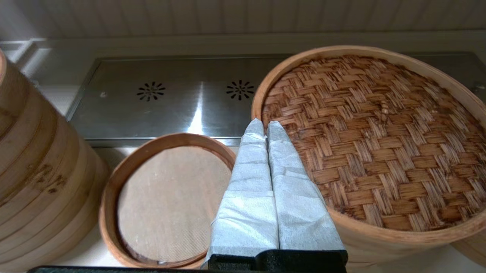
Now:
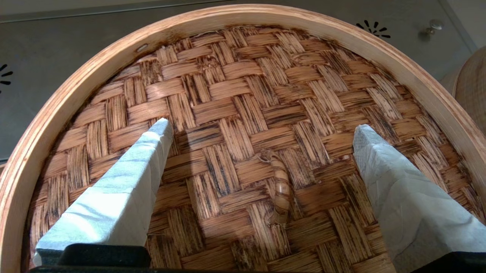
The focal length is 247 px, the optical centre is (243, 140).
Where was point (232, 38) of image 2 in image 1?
[349, 60]
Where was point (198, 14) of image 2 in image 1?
[331, 48]
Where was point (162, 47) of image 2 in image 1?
[311, 61]
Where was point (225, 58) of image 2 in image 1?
[347, 67]
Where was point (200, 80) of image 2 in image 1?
[336, 74]
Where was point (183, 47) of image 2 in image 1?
[322, 63]
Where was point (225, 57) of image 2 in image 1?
[347, 67]
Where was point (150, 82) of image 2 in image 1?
[310, 73]
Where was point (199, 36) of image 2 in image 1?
[331, 58]
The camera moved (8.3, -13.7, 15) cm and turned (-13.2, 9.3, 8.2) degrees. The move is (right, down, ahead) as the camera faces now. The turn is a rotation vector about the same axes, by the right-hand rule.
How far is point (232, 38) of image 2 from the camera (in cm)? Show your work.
Match in image 1: (349, 60)
Lens distortion: small
Corrected for the turn = (349, 60) rotated by (13.2, -9.3, -8.2) degrees = (296, -16)
Disparity in x = 296 - 232 = 64 px
Pixels from centre = 296 - 243 = 53 px
Depth = (focal length · move right - pixels from centre · move ahead) / disparity = (247 · 8.3 - 53 · 15) / 64 = (2050.1 - 795) / 64 = 1255.1 / 64 = 19.6 cm
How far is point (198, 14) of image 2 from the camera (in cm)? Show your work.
Match in image 1: (331, 48)
Lens distortion: small
Corrected for the turn = (331, 48) rotated by (13.2, -9.3, -8.2) degrees = (277, -29)
Disparity in x = 277 - 198 = 79 px
Pixels from centre = 277 - 243 = 34 px
Depth = (focal length · move right - pixels from centre · move ahead) / disparity = (247 · 8.3 - 34 · 15) / 79 = (2050.1 - 510) / 79 = 1540.1 / 79 = 19.5 cm
